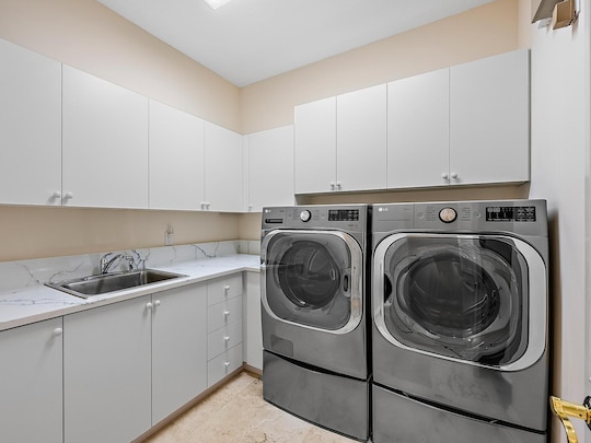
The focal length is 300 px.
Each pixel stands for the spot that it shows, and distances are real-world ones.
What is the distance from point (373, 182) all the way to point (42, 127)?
2.05 m

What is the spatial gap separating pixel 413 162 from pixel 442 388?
1.37m

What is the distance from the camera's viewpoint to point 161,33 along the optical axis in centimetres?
231

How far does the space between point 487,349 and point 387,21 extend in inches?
90.3

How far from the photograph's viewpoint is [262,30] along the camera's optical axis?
2.32m

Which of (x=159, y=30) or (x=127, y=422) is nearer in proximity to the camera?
(x=127, y=422)

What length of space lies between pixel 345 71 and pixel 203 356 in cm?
263

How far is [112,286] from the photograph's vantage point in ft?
6.53

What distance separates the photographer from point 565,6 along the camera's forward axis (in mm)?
904

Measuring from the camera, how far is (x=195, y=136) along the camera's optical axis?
238 cm

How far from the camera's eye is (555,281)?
4.64 ft

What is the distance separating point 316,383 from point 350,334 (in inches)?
17.3

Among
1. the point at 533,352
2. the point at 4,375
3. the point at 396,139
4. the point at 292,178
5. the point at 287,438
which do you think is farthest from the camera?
the point at 292,178

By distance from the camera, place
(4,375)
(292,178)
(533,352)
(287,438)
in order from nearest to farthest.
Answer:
(4,375) < (533,352) < (287,438) < (292,178)

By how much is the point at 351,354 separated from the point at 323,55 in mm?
2493

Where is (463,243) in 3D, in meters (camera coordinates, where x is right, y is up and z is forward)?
(0.82, -0.11, 1.53)

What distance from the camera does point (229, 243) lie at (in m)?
3.18

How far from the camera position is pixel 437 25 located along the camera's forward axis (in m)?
2.35

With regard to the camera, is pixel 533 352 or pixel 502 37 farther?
pixel 502 37

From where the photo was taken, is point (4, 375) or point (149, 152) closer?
point (4, 375)

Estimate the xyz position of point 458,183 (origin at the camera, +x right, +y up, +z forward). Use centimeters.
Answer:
(102, 24, 197)

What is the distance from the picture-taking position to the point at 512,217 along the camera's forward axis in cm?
144

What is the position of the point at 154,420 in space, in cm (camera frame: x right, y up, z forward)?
(-84, -119, 169)
